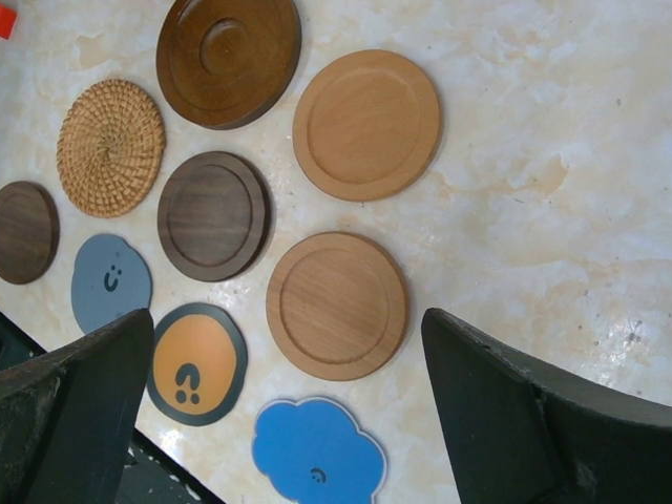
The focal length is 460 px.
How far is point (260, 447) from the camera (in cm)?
29.8
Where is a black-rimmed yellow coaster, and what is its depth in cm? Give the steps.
Location: (198, 364)
Edges: (189, 424), (207, 305)
Apparent size = sqrt((207 - 189)^2 + (424 - 305)^2) = 120 px
Real size: about 8.7 cm
Depth = focal length * real size / apparent size = 460 * 8.7 / 120 = 33.3 cm
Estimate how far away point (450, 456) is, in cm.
12.4
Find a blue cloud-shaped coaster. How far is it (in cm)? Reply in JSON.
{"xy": [319, 459], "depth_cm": 28.2}
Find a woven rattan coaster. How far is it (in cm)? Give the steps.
Location: (111, 141)
Edges: (95, 215), (125, 81)
Apparent size = sqrt((125 - 95)^2 + (215 - 81)^2) = 137 px
Real size: about 10.6 cm
Depth = focal length * real size / apparent size = 460 * 10.6 / 137 = 35.6 cm
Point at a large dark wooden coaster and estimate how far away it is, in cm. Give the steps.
Location: (214, 198)
Edges: (213, 152), (213, 280)
Apparent size = 280 - 152 = 128 px
Real size: about 8.7 cm
Depth = focal length * real size / apparent size = 460 * 8.7 / 128 = 31.3 cm
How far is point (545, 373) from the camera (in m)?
0.09
